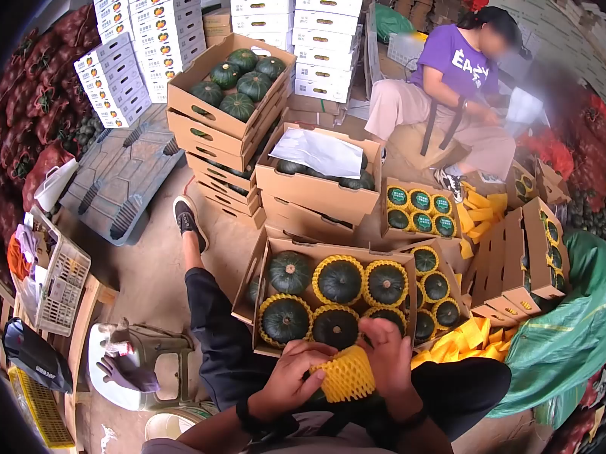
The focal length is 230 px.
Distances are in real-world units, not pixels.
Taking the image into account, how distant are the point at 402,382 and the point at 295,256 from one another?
34.4 cm

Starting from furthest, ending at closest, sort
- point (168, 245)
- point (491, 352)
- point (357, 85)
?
point (357, 85), point (168, 245), point (491, 352)

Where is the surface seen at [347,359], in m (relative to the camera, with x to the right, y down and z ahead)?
(0.053, 0.169, 0.259)

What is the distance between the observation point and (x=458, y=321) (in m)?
0.64

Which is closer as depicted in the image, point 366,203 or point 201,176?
point 366,203

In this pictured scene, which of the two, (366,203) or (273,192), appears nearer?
(366,203)

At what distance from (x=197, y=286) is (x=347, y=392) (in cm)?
52.4

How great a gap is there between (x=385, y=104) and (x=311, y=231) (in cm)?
53.1

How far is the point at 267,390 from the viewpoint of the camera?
260mm

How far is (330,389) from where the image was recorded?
25.3 cm

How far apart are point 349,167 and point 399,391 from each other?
0.57 metres

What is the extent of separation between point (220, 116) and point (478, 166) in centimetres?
104.7

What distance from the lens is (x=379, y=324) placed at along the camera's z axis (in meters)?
0.32

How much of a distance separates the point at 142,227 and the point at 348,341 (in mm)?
923

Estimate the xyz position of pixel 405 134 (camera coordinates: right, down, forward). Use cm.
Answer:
(49.2, -45.5, 99.5)

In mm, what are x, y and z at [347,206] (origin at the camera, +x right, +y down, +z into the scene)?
(124, -58, 639)

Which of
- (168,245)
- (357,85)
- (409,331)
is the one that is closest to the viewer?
(409,331)

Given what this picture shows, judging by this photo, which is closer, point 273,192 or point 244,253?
point 273,192

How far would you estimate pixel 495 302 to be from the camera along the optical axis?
54.4 centimetres

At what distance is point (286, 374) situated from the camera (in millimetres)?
254

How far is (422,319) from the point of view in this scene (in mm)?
658

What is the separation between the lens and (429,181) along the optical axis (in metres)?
1.00

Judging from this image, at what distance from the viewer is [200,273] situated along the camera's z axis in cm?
67.0
